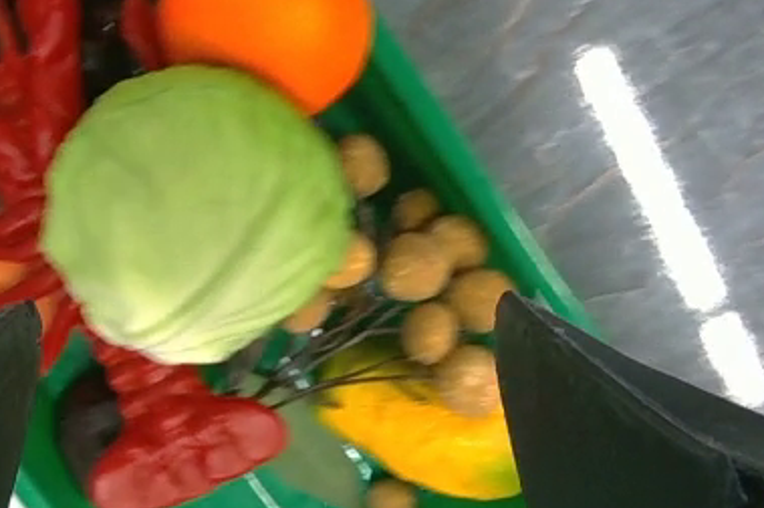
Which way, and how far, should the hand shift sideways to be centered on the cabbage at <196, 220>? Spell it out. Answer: Two centimetres to the left
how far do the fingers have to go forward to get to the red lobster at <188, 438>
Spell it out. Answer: Five centimetres
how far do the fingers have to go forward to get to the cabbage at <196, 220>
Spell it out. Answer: Seven centimetres
